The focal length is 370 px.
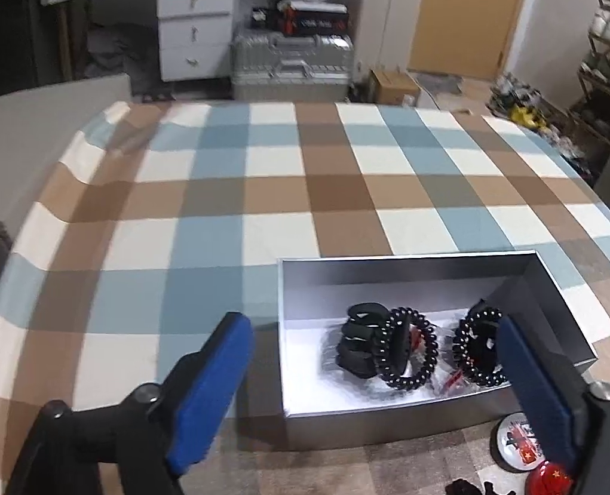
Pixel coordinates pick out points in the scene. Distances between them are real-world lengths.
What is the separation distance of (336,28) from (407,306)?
1.306 meters

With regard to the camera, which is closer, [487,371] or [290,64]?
[487,371]

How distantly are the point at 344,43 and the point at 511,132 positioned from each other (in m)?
0.960

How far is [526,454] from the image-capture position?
0.571 ft

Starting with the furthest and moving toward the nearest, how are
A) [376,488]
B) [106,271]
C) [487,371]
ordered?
[106,271]
[487,371]
[376,488]

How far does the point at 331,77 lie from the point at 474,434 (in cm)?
139.1

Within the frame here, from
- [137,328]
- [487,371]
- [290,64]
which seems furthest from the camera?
[290,64]

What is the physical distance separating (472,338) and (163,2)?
164.9 cm

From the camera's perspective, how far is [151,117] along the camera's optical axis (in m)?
0.465

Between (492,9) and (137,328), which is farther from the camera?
(492,9)

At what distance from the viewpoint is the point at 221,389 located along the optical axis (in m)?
0.091

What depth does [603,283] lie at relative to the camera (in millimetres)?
284

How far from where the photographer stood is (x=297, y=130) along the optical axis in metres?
0.464

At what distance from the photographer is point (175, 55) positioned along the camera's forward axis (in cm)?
142.3

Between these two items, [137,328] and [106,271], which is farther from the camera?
[106,271]

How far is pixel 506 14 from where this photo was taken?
1.750 m

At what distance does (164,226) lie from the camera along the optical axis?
325mm

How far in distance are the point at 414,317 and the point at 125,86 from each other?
539mm

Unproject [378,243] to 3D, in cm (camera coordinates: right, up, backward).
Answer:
(6.4, 0.3, -31.9)

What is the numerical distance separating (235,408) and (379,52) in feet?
5.327

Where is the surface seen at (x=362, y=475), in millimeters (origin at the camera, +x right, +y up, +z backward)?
(27, -132, -182)

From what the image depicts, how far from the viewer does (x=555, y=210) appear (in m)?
0.368

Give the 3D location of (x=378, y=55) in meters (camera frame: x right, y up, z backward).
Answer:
(0.304, 0.862, -1.473)
